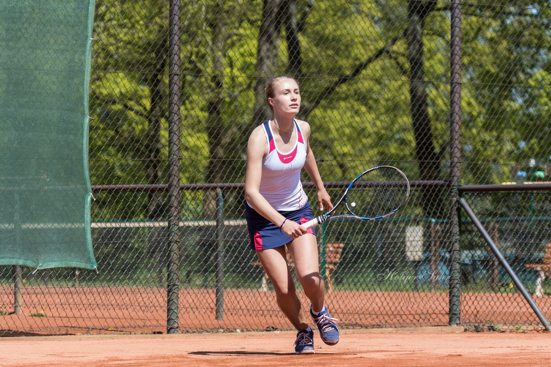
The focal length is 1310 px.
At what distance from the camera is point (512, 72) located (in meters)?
27.4

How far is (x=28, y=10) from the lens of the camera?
12055 mm

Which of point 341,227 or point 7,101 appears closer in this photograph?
point 7,101

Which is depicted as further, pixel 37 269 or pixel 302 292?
pixel 302 292

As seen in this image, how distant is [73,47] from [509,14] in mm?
8976

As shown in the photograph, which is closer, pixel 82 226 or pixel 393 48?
pixel 82 226

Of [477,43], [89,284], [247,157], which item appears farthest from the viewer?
[477,43]

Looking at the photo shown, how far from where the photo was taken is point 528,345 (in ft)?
35.7

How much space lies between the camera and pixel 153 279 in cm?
1510

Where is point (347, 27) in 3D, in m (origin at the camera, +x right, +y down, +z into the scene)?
(1.74, -3.76, 31.56)

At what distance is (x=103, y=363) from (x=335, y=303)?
9.16m

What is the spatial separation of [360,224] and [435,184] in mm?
7296

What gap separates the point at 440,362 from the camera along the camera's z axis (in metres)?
8.24

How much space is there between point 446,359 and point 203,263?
7.80 metres

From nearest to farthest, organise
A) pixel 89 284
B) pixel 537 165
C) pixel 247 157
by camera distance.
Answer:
1. pixel 247 157
2. pixel 89 284
3. pixel 537 165

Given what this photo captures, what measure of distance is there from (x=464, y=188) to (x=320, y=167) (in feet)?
55.4

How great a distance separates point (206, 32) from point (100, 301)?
10146mm

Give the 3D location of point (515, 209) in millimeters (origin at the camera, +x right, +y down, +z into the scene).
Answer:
(3992, 432, 21734)

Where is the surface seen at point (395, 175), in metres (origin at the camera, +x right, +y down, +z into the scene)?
(0.88, -0.06, 9.59)

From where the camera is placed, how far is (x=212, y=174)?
25437 millimetres

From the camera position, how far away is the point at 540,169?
93.4ft

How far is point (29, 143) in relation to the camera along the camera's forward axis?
39.1 ft

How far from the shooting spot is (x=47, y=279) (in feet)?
47.2
